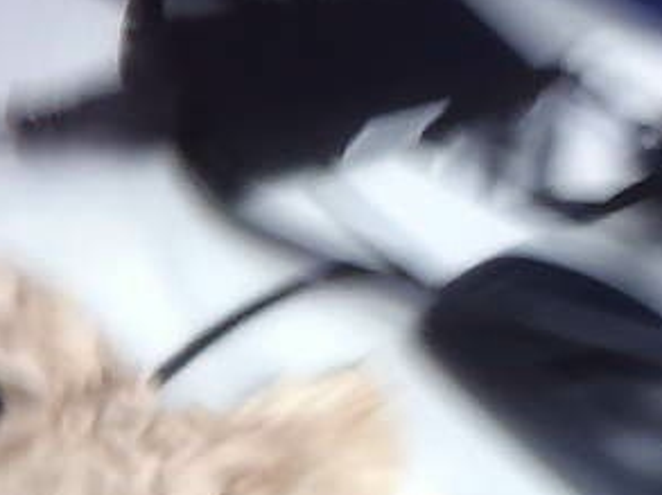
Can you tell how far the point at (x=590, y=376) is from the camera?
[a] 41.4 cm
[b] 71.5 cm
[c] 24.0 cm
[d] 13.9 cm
c
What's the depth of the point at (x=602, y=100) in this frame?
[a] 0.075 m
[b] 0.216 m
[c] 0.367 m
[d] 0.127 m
c
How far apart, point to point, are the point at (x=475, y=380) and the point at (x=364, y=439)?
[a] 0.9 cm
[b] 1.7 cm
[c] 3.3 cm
c
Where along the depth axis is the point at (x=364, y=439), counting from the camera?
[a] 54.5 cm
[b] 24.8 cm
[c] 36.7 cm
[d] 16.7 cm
b
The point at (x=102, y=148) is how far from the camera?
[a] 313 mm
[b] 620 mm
a
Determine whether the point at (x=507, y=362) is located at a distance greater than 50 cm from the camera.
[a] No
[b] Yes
a
